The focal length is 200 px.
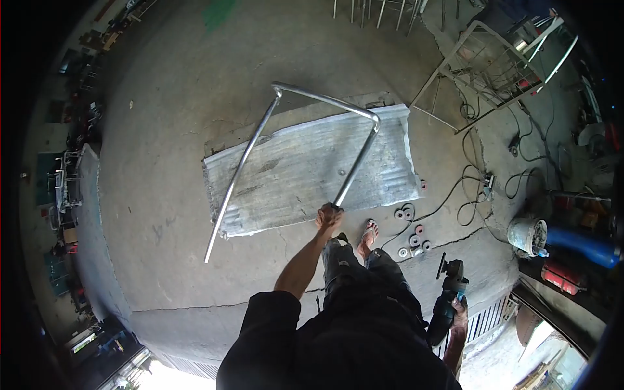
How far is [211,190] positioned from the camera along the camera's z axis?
2.635ft

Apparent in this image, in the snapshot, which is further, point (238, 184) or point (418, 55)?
point (418, 55)

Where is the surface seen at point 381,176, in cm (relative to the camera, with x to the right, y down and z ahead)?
(22.3, -12.1, 72.5)

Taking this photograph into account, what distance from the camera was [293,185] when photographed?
0.757m

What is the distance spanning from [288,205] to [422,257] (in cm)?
112.3

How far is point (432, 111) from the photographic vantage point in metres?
1.219

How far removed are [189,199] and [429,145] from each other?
6.581ft

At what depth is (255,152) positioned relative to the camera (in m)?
0.766

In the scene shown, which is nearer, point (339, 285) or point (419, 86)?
point (339, 285)

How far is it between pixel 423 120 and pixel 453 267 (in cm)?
121.2

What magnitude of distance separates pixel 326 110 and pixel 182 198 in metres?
1.527

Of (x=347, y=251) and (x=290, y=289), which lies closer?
(x=290, y=289)

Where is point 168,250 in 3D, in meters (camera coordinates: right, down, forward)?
(-1.611, 0.436, 1.593)

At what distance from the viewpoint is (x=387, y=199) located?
73.1cm

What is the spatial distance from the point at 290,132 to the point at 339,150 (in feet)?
0.674

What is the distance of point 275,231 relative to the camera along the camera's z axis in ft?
4.687

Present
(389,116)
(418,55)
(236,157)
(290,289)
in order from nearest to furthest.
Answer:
(290,289), (389,116), (236,157), (418,55)

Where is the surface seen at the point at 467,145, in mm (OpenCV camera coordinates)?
(1186, -512, 1249)

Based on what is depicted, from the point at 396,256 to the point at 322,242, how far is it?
1.004 metres

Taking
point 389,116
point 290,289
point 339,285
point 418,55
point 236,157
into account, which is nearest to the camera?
point 290,289

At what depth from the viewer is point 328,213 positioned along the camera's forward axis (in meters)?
0.621

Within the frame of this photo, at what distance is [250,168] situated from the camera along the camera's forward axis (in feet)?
2.534

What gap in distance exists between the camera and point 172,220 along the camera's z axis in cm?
153.4
